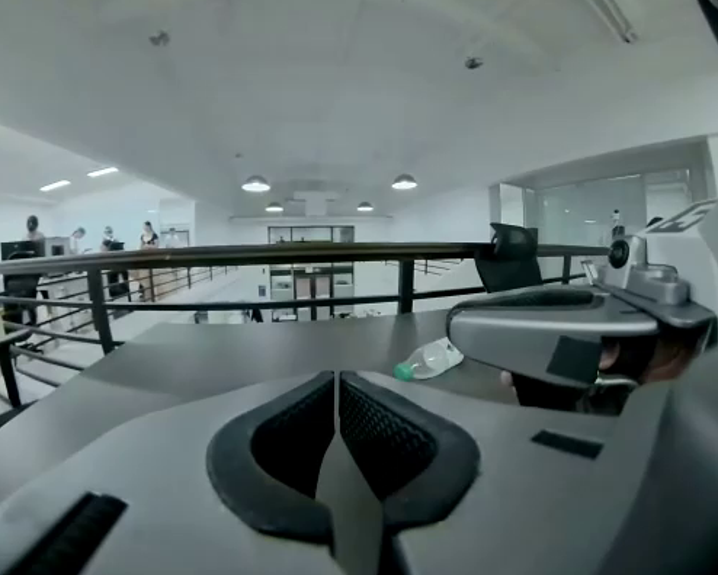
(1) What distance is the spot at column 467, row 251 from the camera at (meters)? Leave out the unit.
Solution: 0.98
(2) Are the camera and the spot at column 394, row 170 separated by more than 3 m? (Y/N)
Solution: Y.
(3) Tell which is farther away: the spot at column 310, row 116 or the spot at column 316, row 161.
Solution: spot at column 316, row 161
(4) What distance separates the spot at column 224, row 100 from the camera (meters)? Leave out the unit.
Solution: 2.34
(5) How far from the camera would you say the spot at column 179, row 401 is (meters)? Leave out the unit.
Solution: 0.30
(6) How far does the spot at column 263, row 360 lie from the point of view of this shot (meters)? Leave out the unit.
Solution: 0.49
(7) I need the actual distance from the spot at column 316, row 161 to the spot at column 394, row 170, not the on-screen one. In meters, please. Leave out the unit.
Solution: 2.22
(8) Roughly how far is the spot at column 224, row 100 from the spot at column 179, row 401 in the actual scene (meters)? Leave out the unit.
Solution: 4.10
